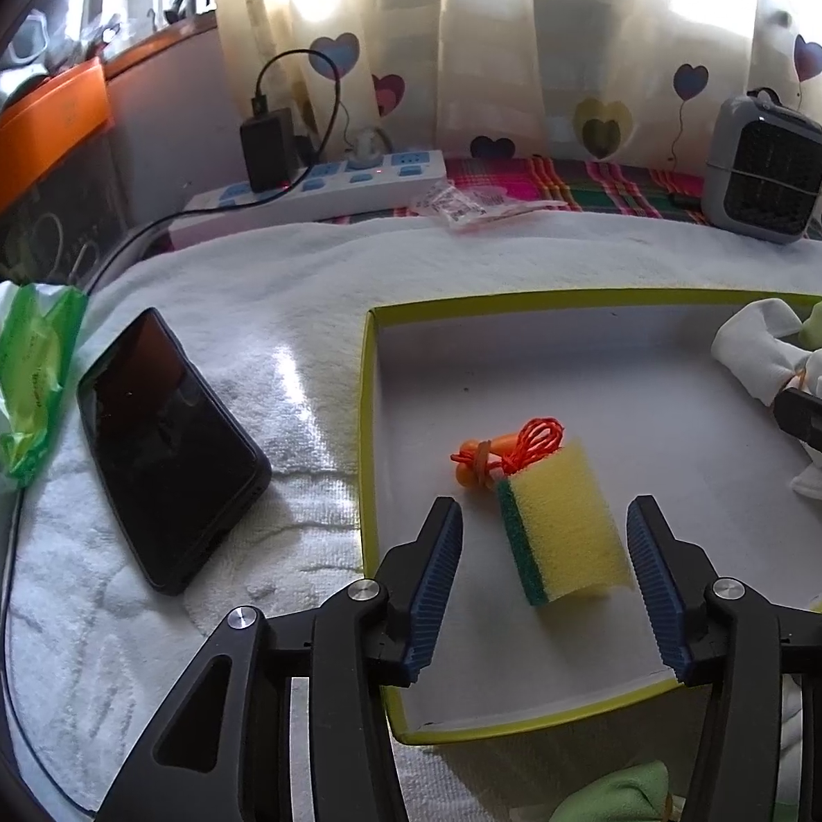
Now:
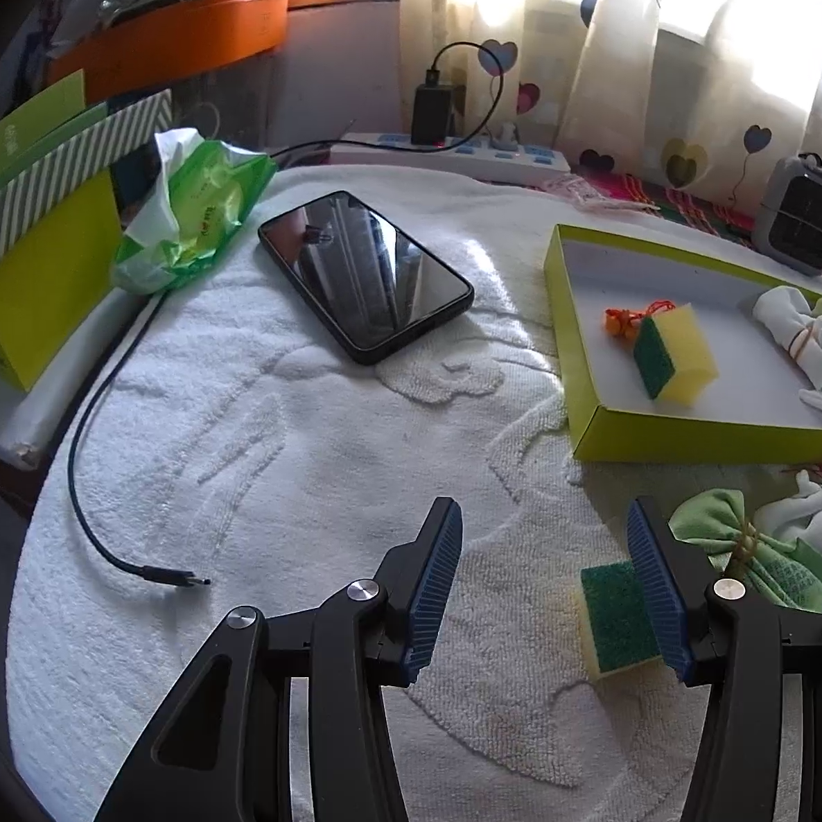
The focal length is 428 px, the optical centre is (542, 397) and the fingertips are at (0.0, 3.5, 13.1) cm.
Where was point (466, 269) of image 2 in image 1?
[271, 407]
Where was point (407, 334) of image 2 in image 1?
[194, 554]
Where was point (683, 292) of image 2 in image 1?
[604, 342]
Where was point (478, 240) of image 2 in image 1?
[292, 343]
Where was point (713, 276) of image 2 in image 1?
[643, 312]
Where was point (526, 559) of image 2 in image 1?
out of view
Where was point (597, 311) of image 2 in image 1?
[448, 438]
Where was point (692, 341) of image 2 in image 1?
[579, 524]
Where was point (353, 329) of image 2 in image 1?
[145, 553]
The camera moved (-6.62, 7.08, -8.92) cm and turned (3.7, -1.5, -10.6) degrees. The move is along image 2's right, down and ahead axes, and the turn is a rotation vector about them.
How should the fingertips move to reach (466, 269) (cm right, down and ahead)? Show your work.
Match in image 1: (271, 407)
Lens distortion: too large to triangulate
Depth by eye ≈ 25.0 cm
Right of the camera ≈ -4.6 cm
Down from the camera ≈ -7.8 cm
From the fingertips = (right, down, depth) − fingertips = (-4.6, -7.8, 25.0) − (0.0, 3.5, 13.1) = (-4.6, -11.3, 11.9) cm
Would closing now pinch that exact spot? no
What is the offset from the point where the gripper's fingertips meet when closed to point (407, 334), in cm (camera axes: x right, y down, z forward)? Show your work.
Match in image 1: (194, 554)
Lens distortion: too large to triangulate
Depth by eye ≈ 20.0 cm
Right of the camera ≈ -6.6 cm
Down from the camera ≈ -3.1 cm
From the fingertips = (right, down, depth) − fingertips = (-6.6, -3.1, 20.0) − (0.0, 3.5, 13.1) = (-6.6, -6.6, 6.9) cm
Would closing now pinch that exact spot? no
